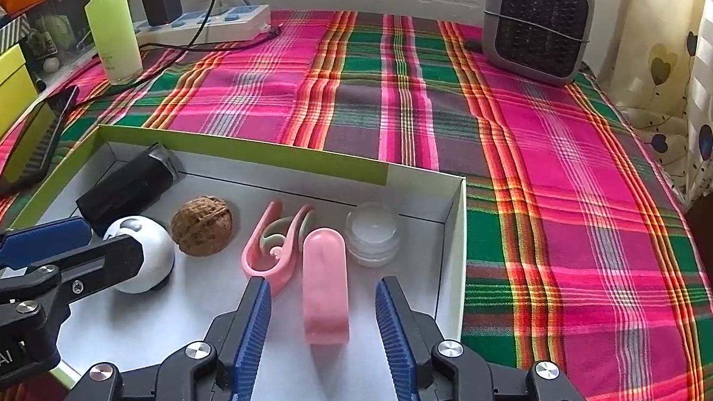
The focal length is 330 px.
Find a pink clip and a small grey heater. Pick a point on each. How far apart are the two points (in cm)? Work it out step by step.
Pink clip: at (323, 275), depth ≈ 13.0 cm
Small grey heater: at (540, 4), depth ≈ 22.8 cm
Offset in the image plane ≈ 30.7 cm
Depth offset = 22.8 - 13.0 = 9.8 cm
Distance = √(offset in the image plane² + depth offset²) = √(30.7² + 9.8²) = 32.2 cm
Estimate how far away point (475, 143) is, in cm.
21.7
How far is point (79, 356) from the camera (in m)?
0.12
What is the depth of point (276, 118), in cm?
24.2
